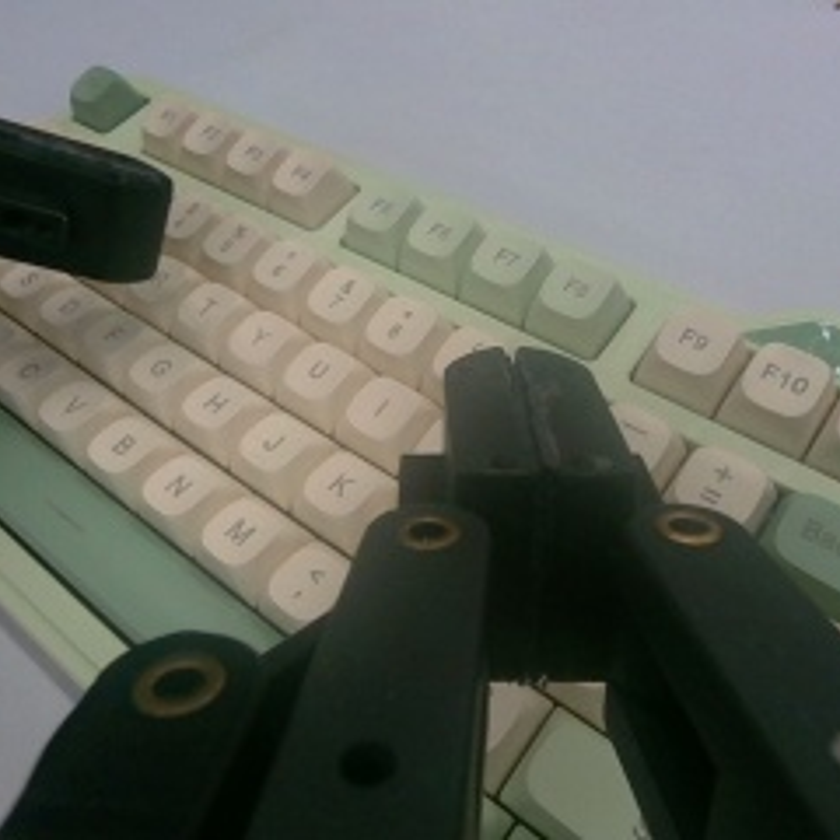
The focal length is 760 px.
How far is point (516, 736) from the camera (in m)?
0.120
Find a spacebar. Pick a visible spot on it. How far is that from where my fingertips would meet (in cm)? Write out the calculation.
Where the fingertips would meet: pixel (517, 464), depth ≈ 11.2 cm
Spacebar: pixel (106, 551), depth ≈ 15.0 cm
Ahead = object depth − fingertip depth = 15.0 − 11.2 = 3.8 cm
Right of the fingertips ≈ -7.8 cm
Down from the fingertips ≈ 2.0 cm
Straight-line distance = √(ahead² + right² + down²) = √(3.8² + (-7.8)² + 2.0²) = 8.9 cm
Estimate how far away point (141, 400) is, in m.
0.174
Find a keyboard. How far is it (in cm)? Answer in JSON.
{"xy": [134, 442], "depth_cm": 16.4}
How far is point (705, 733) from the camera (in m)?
0.056
